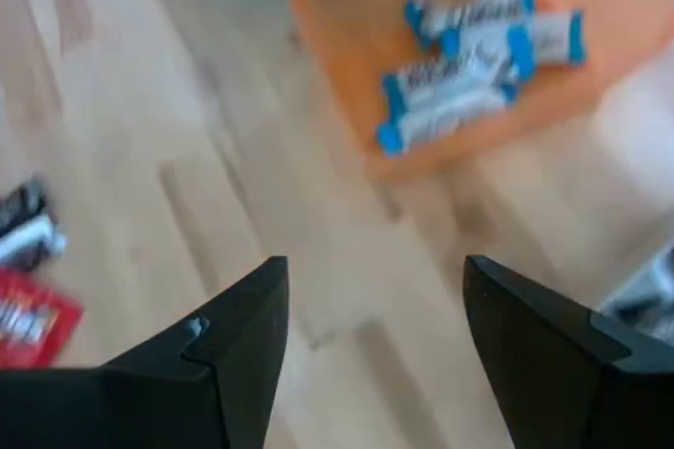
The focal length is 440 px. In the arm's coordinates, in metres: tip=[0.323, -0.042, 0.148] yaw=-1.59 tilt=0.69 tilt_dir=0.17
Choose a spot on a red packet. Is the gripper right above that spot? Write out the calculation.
Red packet: at (10, 321)
Where the gripper would land: (404, 317)
Gap right in the image ≈ -0.241 m
Gap up in the image ≈ -0.004 m
Image right, in the arm's axes = (cos(yaw), sin(yaw)) = (cos(-1.59), sin(-1.59)) = (-0.019, -1.000)
Image up, in the arm's axes = (-sin(yaw), cos(yaw)) = (1.000, -0.019)
Move = gap right · image right + gap up · image up = -0.241 · (-0.019, -1.000) + (-0.004) · (1.000, -0.019) = (0.001, 0.241) m
Target = tip + move = (0.323, -0.042) + (0.001, 0.241) = (0.324, 0.199) m
Distance to move = √(0.001² + 0.241²) = 0.241 m
Lined up (within 0.02 m)? 0.241 ≥ 0.02, so no
